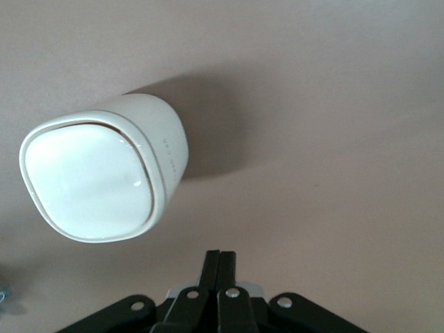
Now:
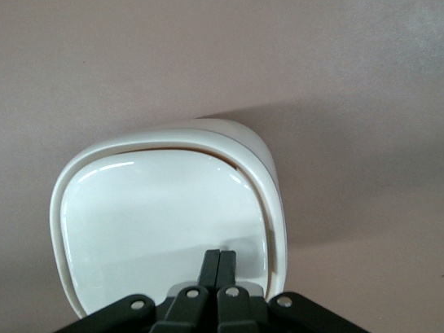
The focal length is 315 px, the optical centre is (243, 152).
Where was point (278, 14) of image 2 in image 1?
[165, 9]
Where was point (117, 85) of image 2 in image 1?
[63, 76]
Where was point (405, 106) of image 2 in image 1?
[269, 67]
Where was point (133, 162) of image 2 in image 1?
[59, 135]
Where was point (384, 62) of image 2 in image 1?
[248, 36]
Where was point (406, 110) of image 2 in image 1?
[270, 70]
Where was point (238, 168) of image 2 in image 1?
[119, 131]
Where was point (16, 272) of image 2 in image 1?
[25, 219]
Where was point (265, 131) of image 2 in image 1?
[174, 97]
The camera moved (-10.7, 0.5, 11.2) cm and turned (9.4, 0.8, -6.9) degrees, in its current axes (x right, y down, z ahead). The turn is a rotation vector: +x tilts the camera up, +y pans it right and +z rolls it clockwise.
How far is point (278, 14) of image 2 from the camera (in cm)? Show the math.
Same point in image 1: (165, 9)
Lens distortion: small
Without the rotation = (165, 9) rotated by (-9.4, -0.8, 6.9) degrees = (179, 59)
Disparity in x = 179 - 278 = -99 px
Pixels from centre = 179 - 243 = -64 px
Depth = (focal length × move right - pixels from centre × move ahead) / disparity = (315 × (-10.7) - (-64) × 11.2) / (-99) = (-3370.5 - (-716.8)) / (-99) = -2653.7 / (-99) = 26.8 cm
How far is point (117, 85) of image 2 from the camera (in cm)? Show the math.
Same point in image 1: (63, 76)
Lens distortion: small
Without the rotation = (63, 76) rotated by (-9.4, -0.8, 6.9) degrees = (70, 108)
Disparity in x = 70 - 117 = -47 px
Pixels from centre = 70 - 243 = -173 px
Depth = (focal length × move right - pixels from centre × move ahead) / disparity = (315 × (-10.7) - (-173) × 11.2) / (-47) = (-3370.5 - (-1937.6)) / (-47) = -1432.9 / (-47) = 30.5 cm
